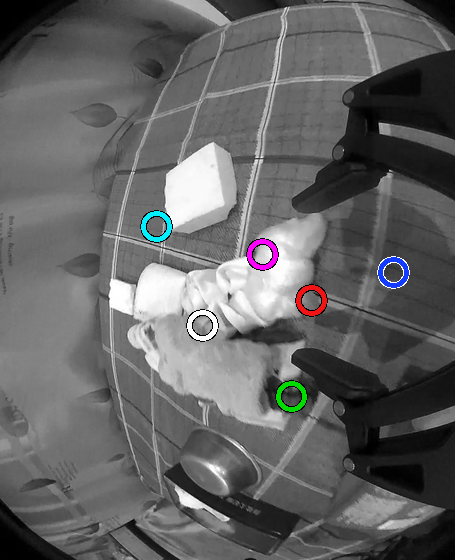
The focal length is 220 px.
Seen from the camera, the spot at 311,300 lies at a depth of 153 mm.
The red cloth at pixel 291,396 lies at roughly 143 mm from the camera.
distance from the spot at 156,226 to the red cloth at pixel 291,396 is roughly 237 mm
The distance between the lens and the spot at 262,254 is 135 mm.
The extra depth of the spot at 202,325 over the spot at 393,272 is 54 mm.
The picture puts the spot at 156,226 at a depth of 252 mm.
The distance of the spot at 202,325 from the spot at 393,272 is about 152 mm.
